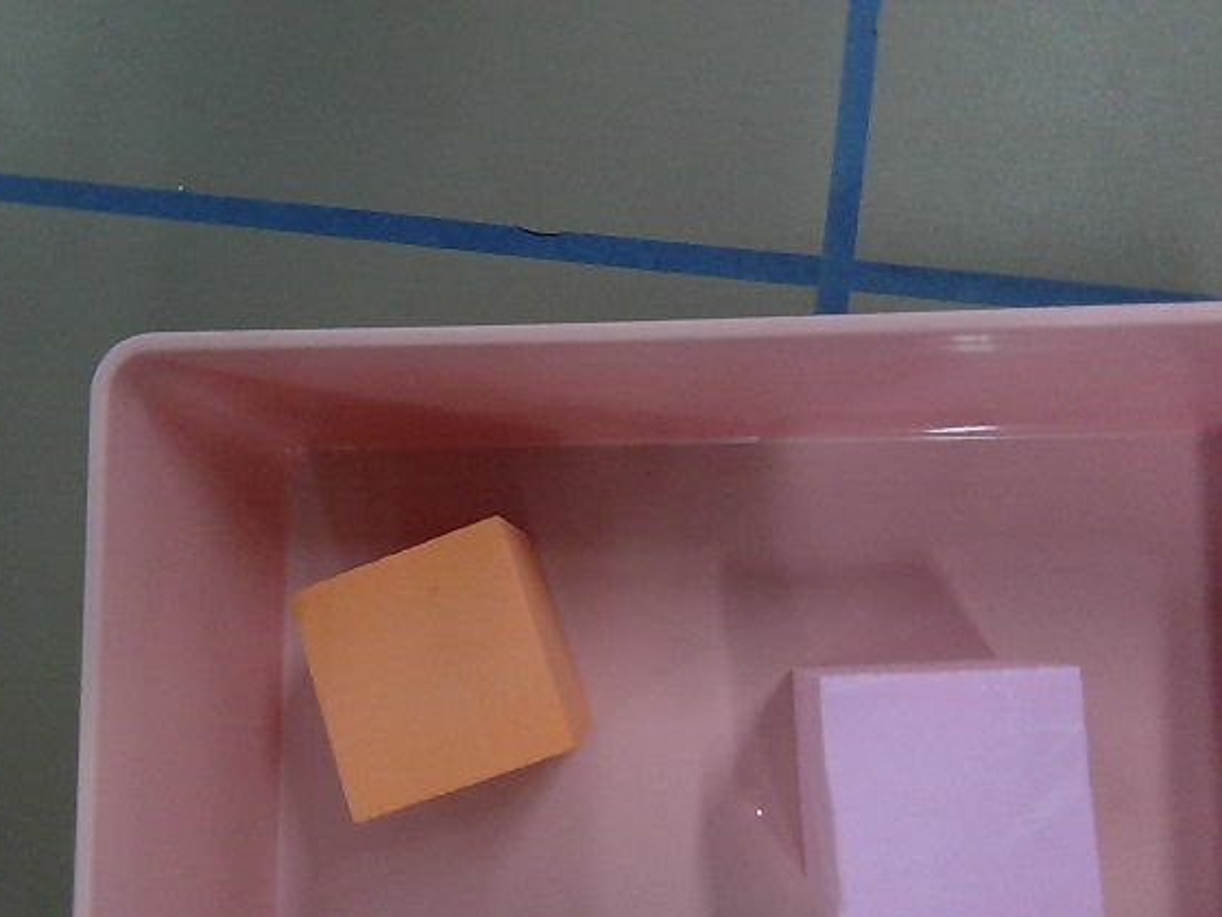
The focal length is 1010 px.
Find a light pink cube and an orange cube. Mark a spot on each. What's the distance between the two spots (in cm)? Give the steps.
Light pink cube: at (948, 813), depth: about 24.5 cm
Orange cube: at (448, 688), depth: about 26.5 cm
Gap in the image plane: about 12.6 cm
Depth gap = 26.5 - 24.5 = 2.0 cm
Distance = sqrt(gap in the image plane^2 + depth gap^2) = sqrt(12.6^2 + 2.0^2) = 12.8 cm
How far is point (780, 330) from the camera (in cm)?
22.1
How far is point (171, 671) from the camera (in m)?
0.27
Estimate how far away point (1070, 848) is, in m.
0.24
